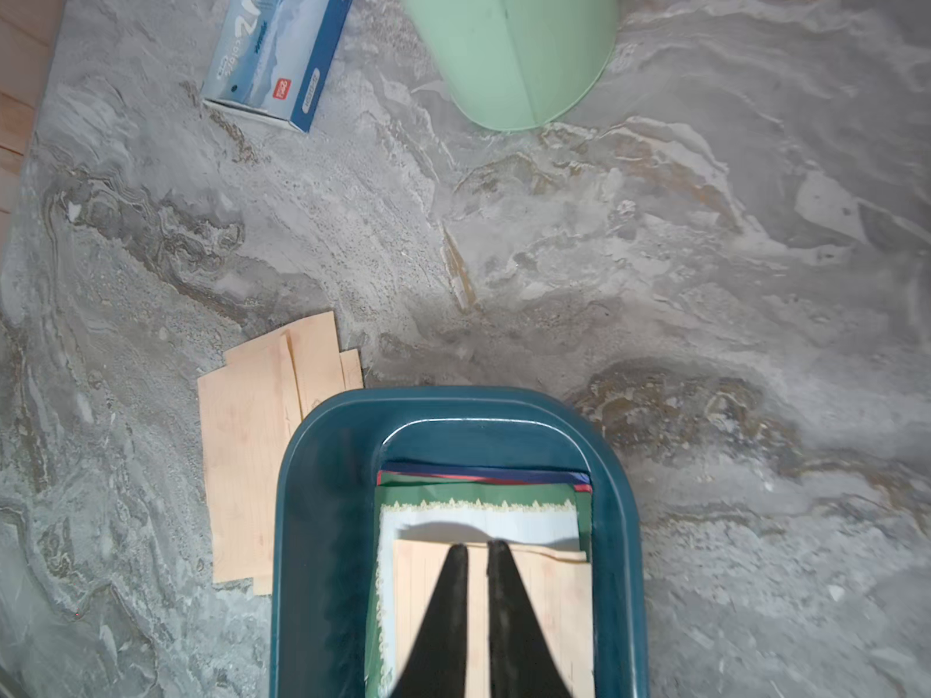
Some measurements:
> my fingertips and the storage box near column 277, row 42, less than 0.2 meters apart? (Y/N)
N
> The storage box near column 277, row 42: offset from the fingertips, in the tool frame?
0.152 meters left, 0.145 meters up and 0.284 meters forward
